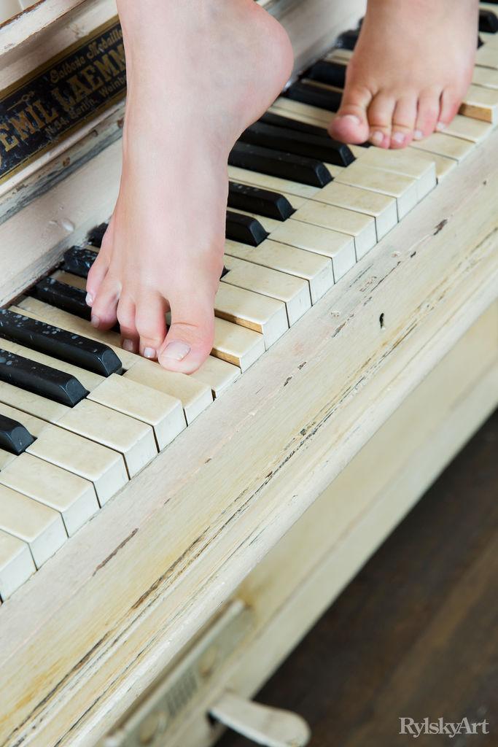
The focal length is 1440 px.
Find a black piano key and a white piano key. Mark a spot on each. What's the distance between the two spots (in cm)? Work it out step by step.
Black piano key: at (298, 143), depth ≈ 97.7 cm
White piano key: at (129, 360), depth ≈ 83.8 cm
Gap across the image ≈ 18.1 cm
Depth gap = 97.7 - 83.8 = 13.9 cm
Total distance = √(gap across the image² + depth gap²) = √(18.1² + 13.9²) = 22.8 cm
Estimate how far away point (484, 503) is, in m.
1.270
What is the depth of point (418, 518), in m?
1.267
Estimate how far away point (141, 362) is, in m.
0.836
